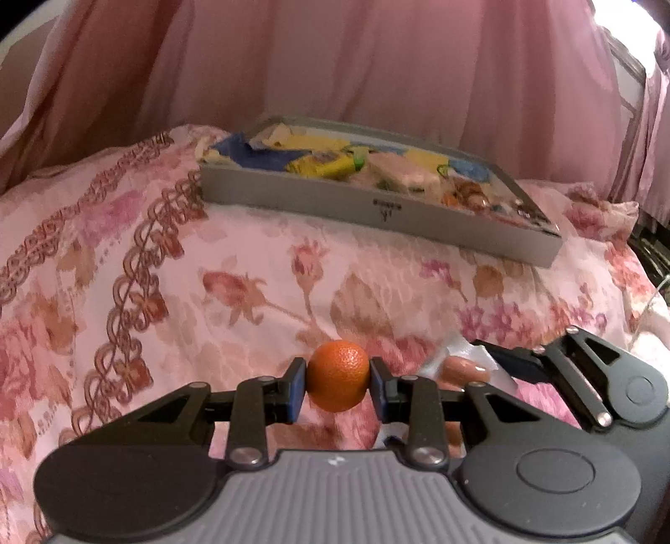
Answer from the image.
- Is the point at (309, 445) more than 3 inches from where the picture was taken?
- Yes.
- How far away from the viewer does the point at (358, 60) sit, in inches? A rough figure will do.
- Around 17 inches.
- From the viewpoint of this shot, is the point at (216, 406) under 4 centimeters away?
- No.
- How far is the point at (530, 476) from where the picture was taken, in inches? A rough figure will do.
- Around 2 inches.
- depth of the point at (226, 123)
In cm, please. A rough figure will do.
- Around 46 centimeters.
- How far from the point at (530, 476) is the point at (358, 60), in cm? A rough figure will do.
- Around 59 centimeters.
